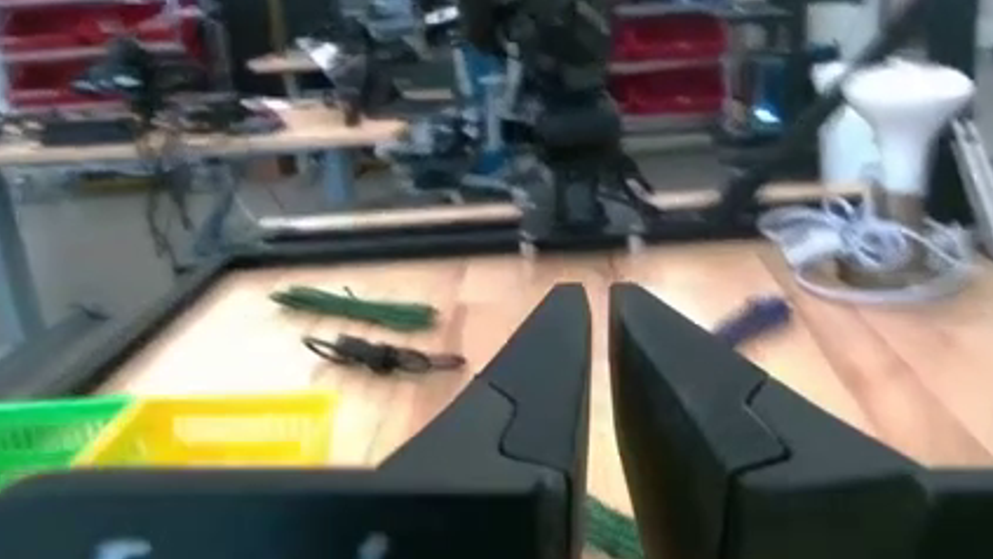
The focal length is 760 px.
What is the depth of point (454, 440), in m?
0.063
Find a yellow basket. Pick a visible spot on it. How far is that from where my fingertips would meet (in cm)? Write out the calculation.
Where the fingertips would meet: at (602, 324), depth ≈ 11.0 cm
Yellow basket: at (261, 430), depth ≈ 42.3 cm
Ahead = object depth - fingertip depth = 42.3 - 11.0 = 31.3 cm
Right of the fingertips ≈ -16.1 cm
Down from the fingertips ≈ 11.5 cm
Straight-line distance = √(ahead² + right² + down²) = √(31.3² + (-16.1)² + 11.5²) = 37.0 cm
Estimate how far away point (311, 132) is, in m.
2.225
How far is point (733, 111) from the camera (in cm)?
494.2
